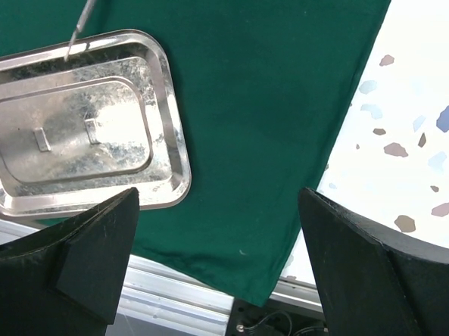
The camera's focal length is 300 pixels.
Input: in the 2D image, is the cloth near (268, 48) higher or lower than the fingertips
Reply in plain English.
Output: In the 2D image, the cloth near (268, 48) appears higher than the fingertips.
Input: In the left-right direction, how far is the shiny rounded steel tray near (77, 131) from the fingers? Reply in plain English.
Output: Best guess: 13.9 centimeters to the left.
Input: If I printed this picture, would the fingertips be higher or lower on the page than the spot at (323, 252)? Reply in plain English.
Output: The fingertips are higher in the picture.
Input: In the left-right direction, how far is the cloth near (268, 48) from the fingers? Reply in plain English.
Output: Best guess: 4.0 centimeters to the right.
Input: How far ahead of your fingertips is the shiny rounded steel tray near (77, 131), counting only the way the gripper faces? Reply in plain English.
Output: That'd be 12.4 centimeters.
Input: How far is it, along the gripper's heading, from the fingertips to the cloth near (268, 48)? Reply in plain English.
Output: Looks like 14.5 centimeters.
